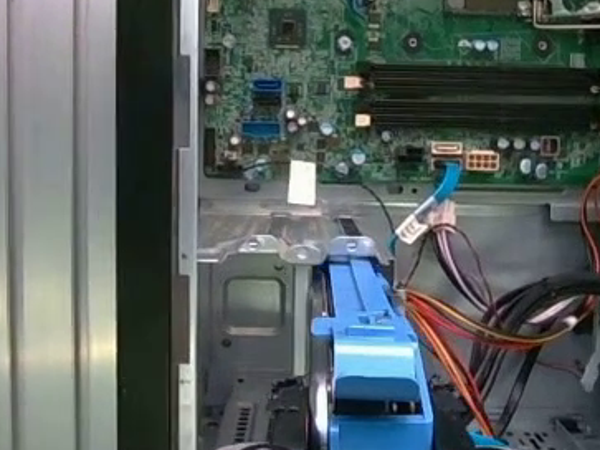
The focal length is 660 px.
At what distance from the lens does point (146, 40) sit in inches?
8.50

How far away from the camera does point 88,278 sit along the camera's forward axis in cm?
40.2

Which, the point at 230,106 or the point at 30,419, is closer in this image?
the point at 230,106

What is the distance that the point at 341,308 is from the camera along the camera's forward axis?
17.0cm

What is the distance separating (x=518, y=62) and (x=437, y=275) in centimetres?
13.4

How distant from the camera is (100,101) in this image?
38.8 centimetres

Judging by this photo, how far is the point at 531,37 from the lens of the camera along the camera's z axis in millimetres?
368

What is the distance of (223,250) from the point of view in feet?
0.819

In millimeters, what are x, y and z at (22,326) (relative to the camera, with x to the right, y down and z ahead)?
(-170, 62, 407)

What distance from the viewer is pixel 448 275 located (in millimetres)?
372

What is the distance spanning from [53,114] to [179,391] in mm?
223

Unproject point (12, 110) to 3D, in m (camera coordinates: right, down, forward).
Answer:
(-0.173, -0.069, 0.390)

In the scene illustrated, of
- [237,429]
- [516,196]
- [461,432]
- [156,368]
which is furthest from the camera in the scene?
[516,196]

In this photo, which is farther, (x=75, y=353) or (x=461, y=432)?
(x=75, y=353)

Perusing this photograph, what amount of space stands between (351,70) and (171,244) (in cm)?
18.8

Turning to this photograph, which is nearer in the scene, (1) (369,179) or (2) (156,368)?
(2) (156,368)

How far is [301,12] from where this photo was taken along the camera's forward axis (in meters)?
0.366

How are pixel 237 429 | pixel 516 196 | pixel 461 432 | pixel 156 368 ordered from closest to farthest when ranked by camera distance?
pixel 461 432, pixel 156 368, pixel 237 429, pixel 516 196

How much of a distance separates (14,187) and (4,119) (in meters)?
0.041

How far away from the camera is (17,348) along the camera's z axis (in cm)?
40.9

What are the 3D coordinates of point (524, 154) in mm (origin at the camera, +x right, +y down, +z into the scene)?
(131, -41, 376)

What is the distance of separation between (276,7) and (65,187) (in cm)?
16.6

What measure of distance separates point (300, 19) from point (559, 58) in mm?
152
